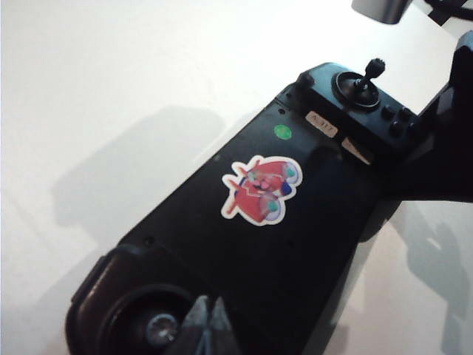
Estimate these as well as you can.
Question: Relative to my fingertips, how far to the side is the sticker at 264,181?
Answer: right: 1.9 centimetres

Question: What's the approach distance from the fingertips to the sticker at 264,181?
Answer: 7.3 centimetres

